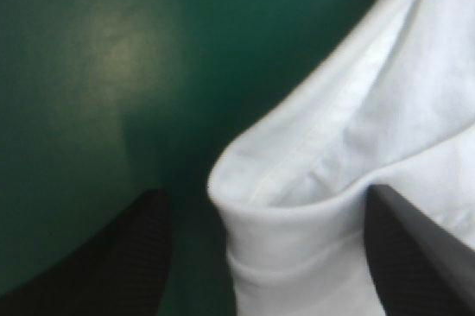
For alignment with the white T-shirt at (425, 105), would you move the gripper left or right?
right
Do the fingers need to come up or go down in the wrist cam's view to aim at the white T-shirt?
up
